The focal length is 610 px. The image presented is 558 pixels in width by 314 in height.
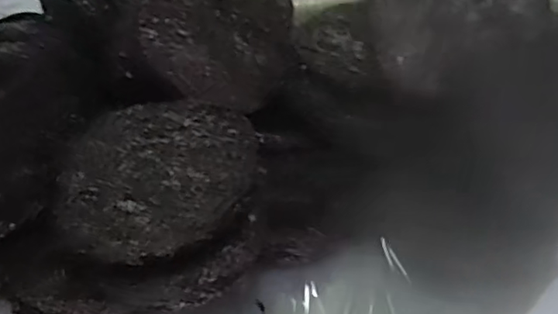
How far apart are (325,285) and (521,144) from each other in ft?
0.888

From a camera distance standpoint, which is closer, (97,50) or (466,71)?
(466,71)

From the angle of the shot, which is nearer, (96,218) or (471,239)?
(96,218)

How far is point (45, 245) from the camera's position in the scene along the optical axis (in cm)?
62.9

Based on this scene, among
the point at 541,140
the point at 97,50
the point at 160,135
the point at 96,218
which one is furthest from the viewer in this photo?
the point at 97,50

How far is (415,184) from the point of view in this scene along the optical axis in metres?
0.716

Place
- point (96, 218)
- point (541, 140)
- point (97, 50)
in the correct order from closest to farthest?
point (96, 218) < point (541, 140) < point (97, 50)

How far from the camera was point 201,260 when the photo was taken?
54.7 cm

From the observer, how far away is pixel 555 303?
59.2cm

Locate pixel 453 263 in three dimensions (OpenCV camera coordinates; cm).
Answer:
(18.2, 11.2, 65.8)

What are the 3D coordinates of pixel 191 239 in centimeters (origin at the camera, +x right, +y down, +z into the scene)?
(-7.8, 7.4, 53.8)

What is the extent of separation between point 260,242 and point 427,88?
1.010 feet

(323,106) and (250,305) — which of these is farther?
(323,106)

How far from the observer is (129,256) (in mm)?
533

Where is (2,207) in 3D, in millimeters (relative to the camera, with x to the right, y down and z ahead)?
(-307, 56, 652)

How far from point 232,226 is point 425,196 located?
256 mm

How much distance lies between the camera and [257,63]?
0.767 meters

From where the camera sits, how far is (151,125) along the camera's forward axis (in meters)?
0.652

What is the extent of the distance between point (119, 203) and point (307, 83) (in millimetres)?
299

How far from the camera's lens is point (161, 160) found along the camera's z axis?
61.3cm

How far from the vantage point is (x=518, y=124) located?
2.356 ft

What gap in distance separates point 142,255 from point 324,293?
8.07 inches

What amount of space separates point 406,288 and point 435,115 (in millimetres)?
218
